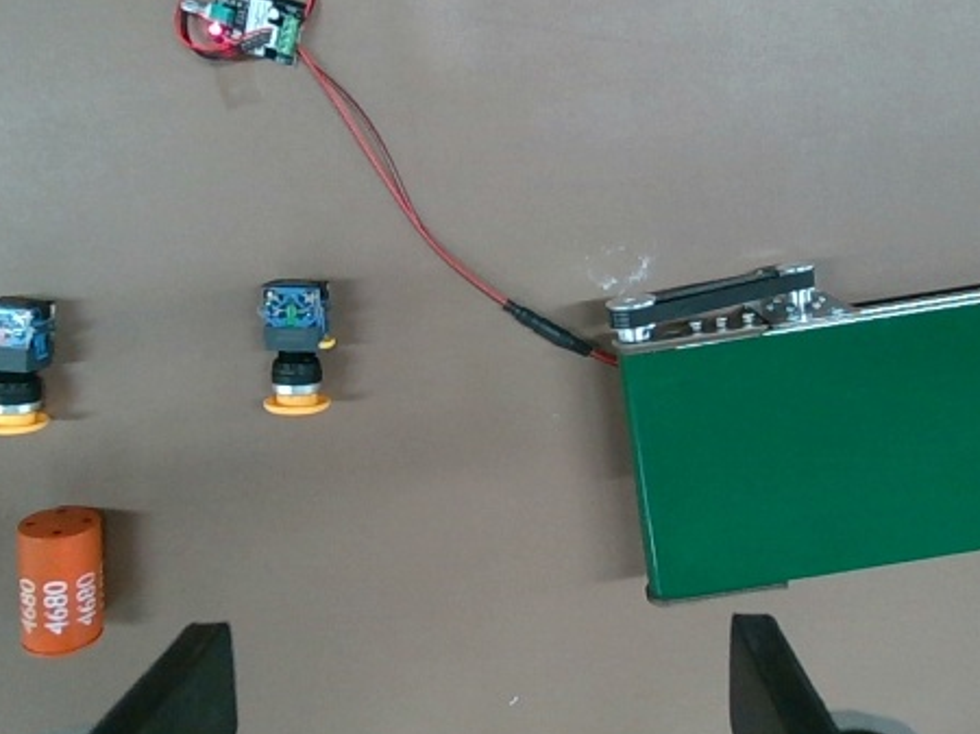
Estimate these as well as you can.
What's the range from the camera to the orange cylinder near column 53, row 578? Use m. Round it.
0.50 metres
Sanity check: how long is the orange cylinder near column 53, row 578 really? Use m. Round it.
0.09 metres
